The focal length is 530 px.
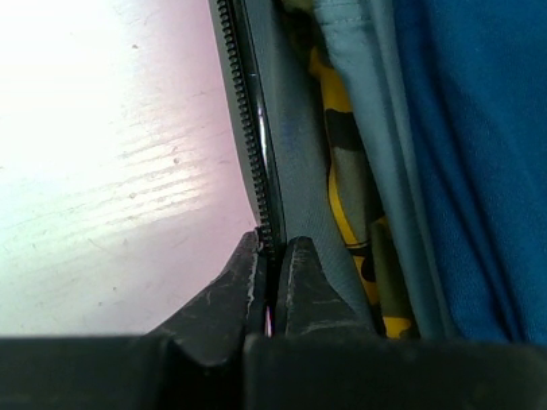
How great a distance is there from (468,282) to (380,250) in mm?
44

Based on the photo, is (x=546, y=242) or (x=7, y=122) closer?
(x=546, y=242)

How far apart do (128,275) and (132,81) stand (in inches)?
3.38

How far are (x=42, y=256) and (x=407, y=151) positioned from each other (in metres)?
0.159

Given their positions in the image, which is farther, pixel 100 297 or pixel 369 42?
pixel 100 297

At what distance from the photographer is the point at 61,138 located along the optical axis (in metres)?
0.232

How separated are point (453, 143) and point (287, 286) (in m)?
0.077

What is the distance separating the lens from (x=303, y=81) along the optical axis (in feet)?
0.705

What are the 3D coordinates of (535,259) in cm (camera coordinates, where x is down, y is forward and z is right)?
(1.5, 14.4, 7.3)

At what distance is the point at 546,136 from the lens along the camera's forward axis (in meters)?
0.148

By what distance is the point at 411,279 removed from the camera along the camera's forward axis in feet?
0.579

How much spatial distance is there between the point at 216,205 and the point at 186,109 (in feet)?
0.149

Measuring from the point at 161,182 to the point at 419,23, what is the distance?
13.4 cm

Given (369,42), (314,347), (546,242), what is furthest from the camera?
(369,42)

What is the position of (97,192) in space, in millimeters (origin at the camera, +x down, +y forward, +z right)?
(-6, 234, -76)

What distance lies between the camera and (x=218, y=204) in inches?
9.54

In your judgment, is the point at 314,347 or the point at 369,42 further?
the point at 369,42

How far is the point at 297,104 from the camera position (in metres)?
0.210

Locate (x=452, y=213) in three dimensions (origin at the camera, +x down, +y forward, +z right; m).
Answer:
(0.003, 0.155, 0.053)

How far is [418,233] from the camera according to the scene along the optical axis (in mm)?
173

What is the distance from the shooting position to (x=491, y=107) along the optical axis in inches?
5.64

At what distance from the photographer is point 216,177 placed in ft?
0.795

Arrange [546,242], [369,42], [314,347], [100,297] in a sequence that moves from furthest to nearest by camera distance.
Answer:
[100,297] → [369,42] → [546,242] → [314,347]
